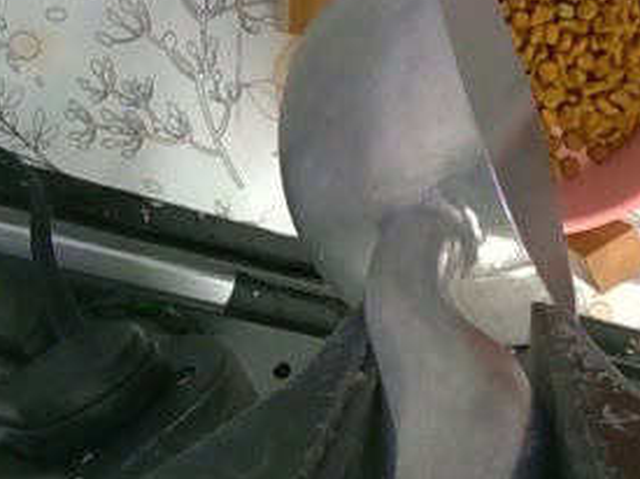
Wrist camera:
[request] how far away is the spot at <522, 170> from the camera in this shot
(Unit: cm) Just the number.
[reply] 16
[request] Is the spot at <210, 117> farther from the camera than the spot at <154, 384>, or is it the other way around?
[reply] spot at <210, 117>
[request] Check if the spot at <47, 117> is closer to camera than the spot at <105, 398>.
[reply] no
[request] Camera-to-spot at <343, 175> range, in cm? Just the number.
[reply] 17
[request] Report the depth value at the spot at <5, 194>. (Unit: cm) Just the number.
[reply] 34
